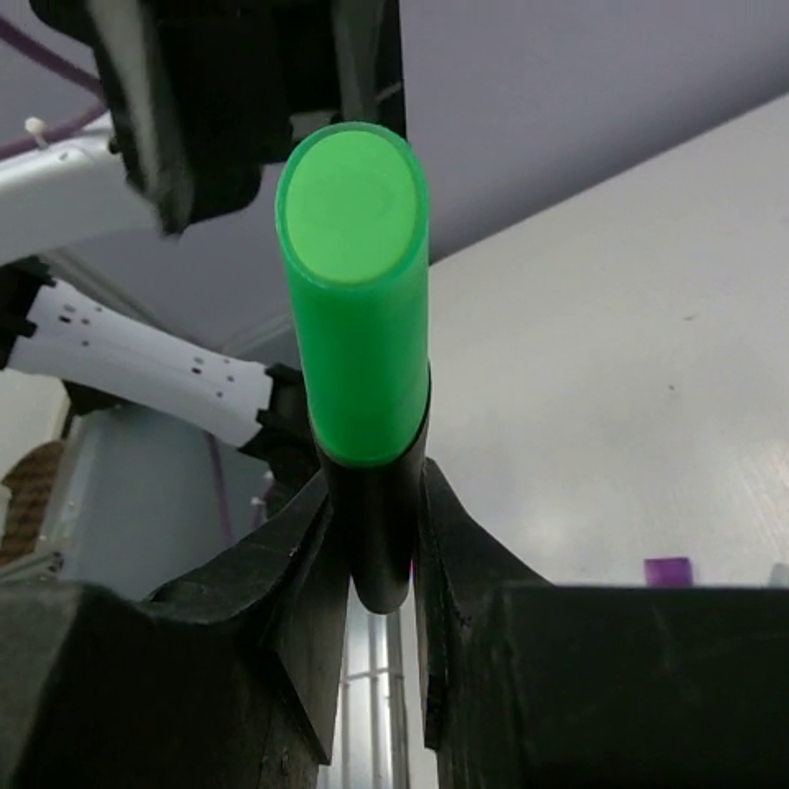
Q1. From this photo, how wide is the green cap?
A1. Approx. 0.015 m

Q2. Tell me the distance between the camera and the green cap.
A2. Approx. 0.065 m

